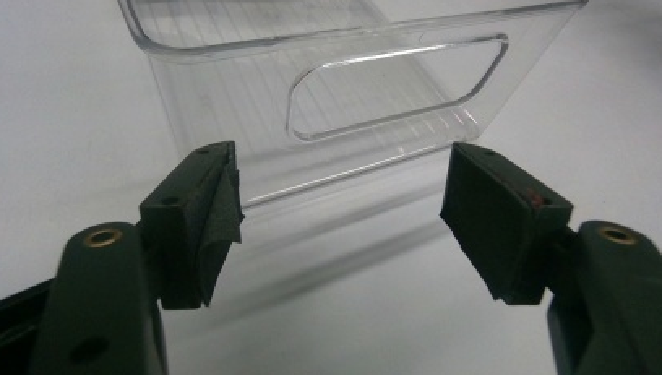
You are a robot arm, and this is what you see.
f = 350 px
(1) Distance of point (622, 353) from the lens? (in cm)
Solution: 5.4
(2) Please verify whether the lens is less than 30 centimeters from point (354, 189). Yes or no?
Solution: yes
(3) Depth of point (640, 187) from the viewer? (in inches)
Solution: 7.8
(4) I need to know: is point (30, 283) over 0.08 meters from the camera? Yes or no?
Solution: yes
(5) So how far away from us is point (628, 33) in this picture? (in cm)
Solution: 30.5
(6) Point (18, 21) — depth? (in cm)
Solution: 18.7
